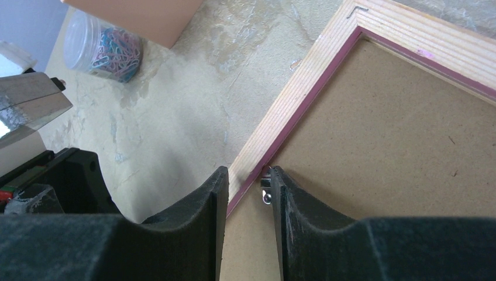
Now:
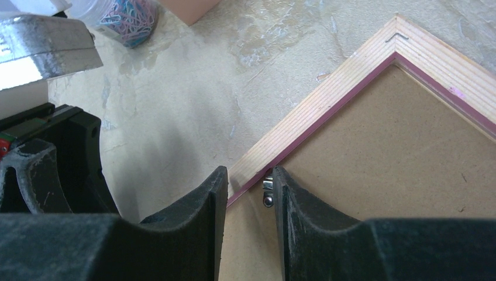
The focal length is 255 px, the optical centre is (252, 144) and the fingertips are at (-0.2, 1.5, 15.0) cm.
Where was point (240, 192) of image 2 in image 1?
[241, 193]
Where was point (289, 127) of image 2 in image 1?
[271, 122]
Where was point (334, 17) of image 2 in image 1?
[294, 4]
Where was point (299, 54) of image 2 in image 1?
[270, 49]
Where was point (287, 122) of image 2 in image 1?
[269, 118]
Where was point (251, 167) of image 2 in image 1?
[244, 168]
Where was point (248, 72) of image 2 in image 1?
[228, 78]
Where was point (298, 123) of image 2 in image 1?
[279, 117]
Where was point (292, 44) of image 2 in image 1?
[261, 41]
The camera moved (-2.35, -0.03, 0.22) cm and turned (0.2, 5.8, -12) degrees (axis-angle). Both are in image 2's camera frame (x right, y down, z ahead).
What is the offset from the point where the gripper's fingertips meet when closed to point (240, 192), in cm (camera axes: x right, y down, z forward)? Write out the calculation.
In image 1: (241, 193)
Lens distortion: small
With the camera's turn undone = (241, 193) rotated by (-0.2, -5.8, 12) degrees = (205, 188)
Parallax in x = 205 - 240 = -35 px
Pixels from centre = 205 - 252 = -47 px
Depth = (focal length · move right - pixels from centre · move ahead) / parallax = (255 · (-2.35) - (-47) · 0.22) / (-35) = (-599.25 - (-10.34)) / (-35) = -588.91 / (-35) = 16.8 cm
Right of the camera = (x - centre x) · depth / focal length = (240 - 252) · 16.8 / 255 = -0.8 cm
Down from the camera = (y - centre y) · depth / focal length = (192 - 144) · 16.8 / 255 = 3.2 cm
From the fingertips = (right, down, depth) - fingertips = (-0.8, 3.2, 16.8) - (-0.2, 1.5, 15.0) = (-0.6, 1.7, 1.8) cm
Between the fingers? no
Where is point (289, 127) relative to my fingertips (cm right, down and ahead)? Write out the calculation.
In image 1: (271, 122)
Lens distortion: small
With the camera's turn undone = (271, 122) rotated by (-0.2, -5.8, 12) degrees = (249, 125)
Parallax in x = 249 - 289 = -40 px
Pixels from centre = 249 - 252 = -3 px
Depth = (focal length · move right - pixels from centre · move ahead) / parallax = (255 · (-2.35) - (-3) · 0.22) / (-40) = (-599.25 - (-0.66)) / (-40) = -598.59 / (-40) = 15.0 cm
Right of the camera = (x - centre x) · depth / focal length = (289 - 252) · 15.0 / 255 = 2.2 cm
Down from the camera = (y - centre y) · depth / focal length = (127 - 144) · 15.0 / 255 = -1.0 cm
From the fingertips = (right, down, depth) - fingertips = (2.2, -1.0, 15.0) - (-0.2, 1.5, 15.0) = (2.4, -2.5, 0.0) cm
Between the fingers? no
